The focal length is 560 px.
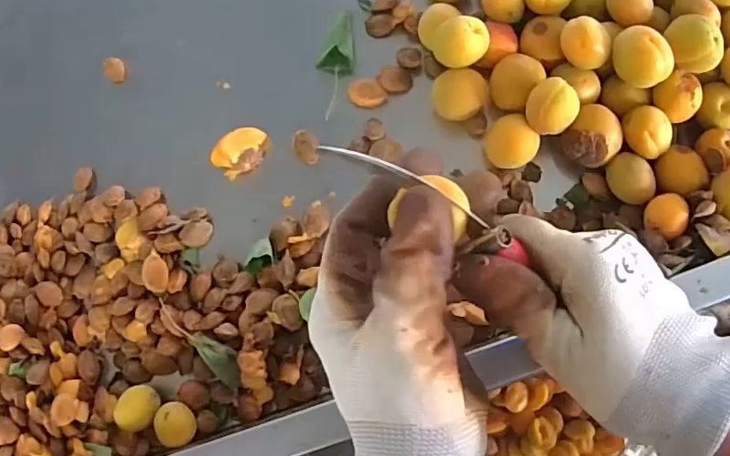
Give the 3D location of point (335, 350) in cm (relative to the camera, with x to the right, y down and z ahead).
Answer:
(-1.2, 5.0, 22.7)

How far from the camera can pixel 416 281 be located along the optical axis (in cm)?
21.0

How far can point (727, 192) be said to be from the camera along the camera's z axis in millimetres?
313

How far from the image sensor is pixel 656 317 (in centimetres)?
20.5

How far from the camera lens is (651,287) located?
0.692 feet

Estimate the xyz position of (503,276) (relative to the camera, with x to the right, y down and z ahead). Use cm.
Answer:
(5.7, 1.9, 22.4)

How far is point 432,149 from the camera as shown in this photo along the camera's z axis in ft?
1.30

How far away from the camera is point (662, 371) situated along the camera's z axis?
196 millimetres

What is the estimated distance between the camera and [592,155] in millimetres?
347

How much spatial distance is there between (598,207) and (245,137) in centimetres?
25.5

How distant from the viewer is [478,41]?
0.35 m

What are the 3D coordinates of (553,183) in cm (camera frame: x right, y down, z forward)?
(13.0, -3.4, 37.6)

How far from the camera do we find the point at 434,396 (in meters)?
0.20
